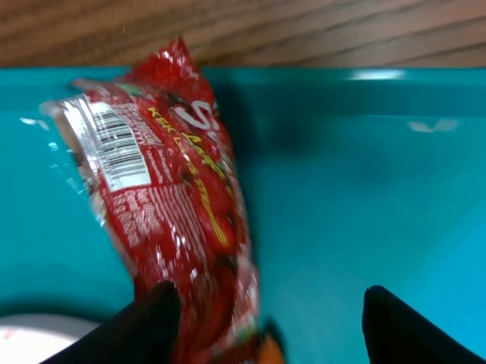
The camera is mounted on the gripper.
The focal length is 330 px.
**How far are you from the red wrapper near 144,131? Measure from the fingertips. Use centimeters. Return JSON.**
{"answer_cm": 6.1}

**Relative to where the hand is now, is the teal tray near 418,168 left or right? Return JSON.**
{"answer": "right"}

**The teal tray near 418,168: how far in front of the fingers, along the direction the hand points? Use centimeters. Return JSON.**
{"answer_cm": 4.7}

